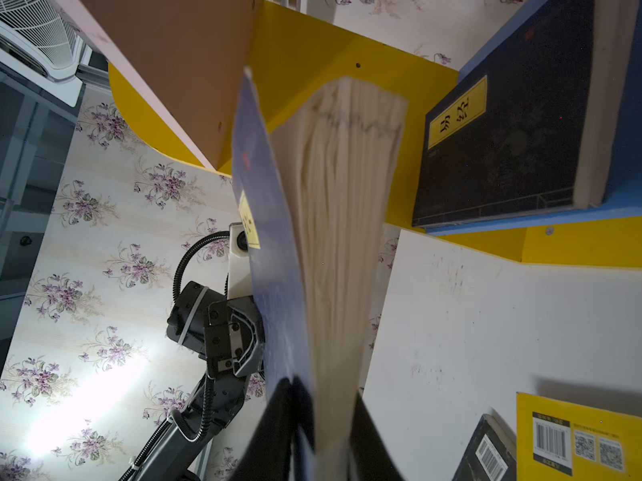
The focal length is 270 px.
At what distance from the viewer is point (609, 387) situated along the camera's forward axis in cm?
24.6

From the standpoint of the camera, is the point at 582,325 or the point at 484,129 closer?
the point at 484,129

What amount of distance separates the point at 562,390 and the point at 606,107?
0.262 m

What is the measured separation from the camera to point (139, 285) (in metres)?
0.736

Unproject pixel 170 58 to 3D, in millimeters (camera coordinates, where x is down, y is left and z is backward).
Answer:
(-101, 89, -156)

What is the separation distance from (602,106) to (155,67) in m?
0.244

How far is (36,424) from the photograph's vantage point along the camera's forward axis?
68.7 cm

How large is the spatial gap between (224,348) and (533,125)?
0.995 feet

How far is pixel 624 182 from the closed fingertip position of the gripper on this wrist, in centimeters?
18.5

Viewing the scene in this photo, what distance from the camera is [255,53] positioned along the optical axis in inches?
12.22

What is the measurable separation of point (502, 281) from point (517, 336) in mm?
73

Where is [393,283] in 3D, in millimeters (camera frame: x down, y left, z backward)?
(109, -192, -728)

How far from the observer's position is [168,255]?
748 millimetres

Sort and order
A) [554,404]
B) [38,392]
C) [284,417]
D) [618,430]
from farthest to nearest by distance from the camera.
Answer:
1. [38,392]
2. [554,404]
3. [618,430]
4. [284,417]

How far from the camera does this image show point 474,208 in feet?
0.723

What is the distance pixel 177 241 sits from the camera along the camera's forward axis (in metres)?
0.751

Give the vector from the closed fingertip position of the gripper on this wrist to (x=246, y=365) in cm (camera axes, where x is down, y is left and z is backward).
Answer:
(5.6, 6.3, -14.8)

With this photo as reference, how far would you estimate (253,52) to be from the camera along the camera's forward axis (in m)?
0.310

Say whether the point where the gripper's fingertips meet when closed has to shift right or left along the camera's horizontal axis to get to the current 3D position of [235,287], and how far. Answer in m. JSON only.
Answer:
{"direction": "left", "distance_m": 0.087}

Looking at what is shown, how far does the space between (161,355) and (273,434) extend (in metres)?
0.840

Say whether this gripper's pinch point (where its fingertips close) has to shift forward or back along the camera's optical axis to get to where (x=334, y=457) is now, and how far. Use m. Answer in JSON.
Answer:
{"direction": "back", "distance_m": 0.023}

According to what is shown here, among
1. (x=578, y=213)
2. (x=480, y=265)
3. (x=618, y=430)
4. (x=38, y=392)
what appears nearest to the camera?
(x=578, y=213)

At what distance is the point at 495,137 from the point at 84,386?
101.9cm

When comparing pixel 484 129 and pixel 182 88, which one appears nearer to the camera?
pixel 182 88

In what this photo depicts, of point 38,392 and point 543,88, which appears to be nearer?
point 543,88

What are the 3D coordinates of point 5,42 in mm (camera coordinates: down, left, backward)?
(-1057, 1797, -1470)

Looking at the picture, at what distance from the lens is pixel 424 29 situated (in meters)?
0.392
